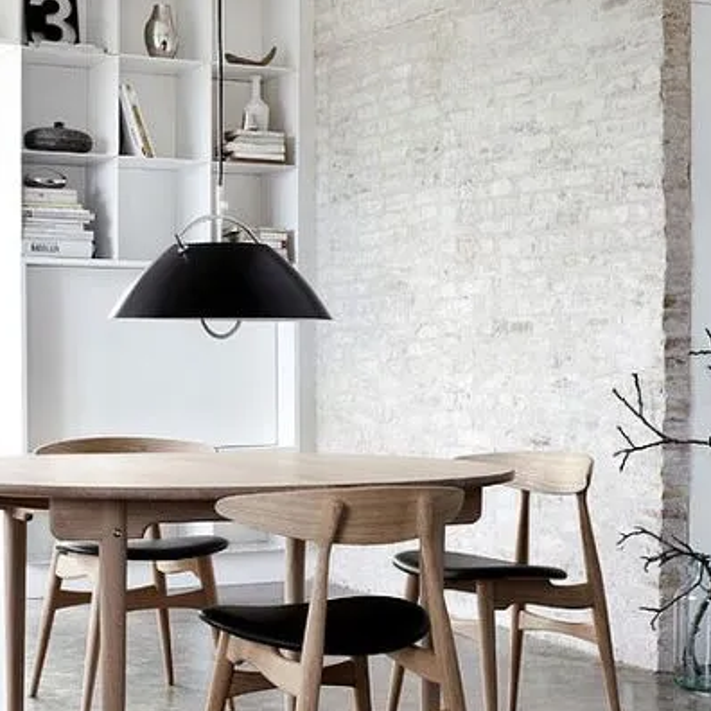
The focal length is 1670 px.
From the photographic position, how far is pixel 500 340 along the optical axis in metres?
6.59

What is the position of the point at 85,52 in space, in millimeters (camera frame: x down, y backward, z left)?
(-1356, -7452, 1211)

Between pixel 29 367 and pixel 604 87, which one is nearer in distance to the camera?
pixel 604 87

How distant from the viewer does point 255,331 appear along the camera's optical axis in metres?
8.00

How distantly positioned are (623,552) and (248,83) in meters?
3.31

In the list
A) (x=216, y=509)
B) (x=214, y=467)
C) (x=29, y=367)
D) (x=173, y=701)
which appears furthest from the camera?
(x=29, y=367)

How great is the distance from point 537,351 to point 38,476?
282cm

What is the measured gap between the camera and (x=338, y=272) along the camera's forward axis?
778cm

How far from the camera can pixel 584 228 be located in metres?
6.10

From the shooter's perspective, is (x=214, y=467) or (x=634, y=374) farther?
(x=634, y=374)

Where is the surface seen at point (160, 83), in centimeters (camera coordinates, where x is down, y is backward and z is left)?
(-131, -800, 94)

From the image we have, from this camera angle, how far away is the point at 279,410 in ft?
26.4

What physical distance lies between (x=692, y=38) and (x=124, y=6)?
10.4ft

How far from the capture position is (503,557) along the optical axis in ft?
21.6

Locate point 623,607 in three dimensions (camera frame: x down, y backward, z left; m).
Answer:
(0.89, -5.94, -0.95)

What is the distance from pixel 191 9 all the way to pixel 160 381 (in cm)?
177

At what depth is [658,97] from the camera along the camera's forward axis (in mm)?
5755

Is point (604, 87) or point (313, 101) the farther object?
point (313, 101)

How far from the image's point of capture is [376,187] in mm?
7456

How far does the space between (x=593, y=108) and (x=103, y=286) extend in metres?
2.62

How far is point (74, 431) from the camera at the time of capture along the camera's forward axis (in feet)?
24.9

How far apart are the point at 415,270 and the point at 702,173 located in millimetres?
1665

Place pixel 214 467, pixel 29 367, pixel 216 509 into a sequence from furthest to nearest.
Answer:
pixel 29 367, pixel 214 467, pixel 216 509
